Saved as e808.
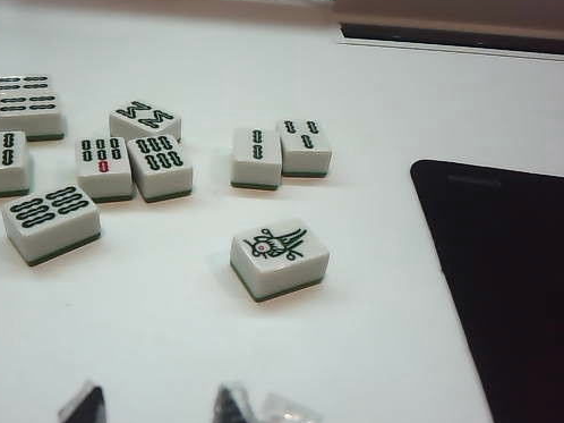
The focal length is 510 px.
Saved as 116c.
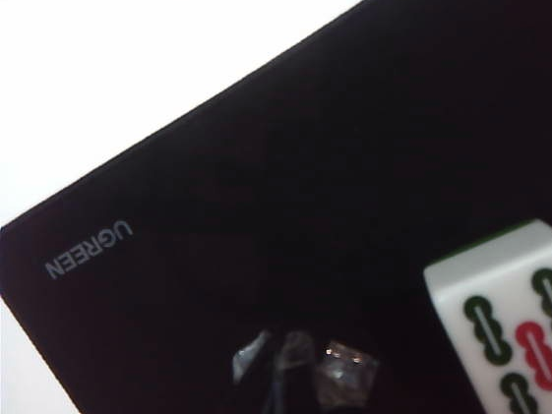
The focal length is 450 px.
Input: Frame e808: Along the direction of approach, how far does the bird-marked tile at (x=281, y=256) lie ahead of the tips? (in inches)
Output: The approach-axis offset between the TCP and the bird-marked tile at (x=281, y=256) is 6.0 inches.
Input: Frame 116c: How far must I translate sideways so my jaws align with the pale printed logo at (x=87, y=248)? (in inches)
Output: The sideways correction needed to align the end effector with the pale printed logo at (x=87, y=248) is 2.9 inches left.
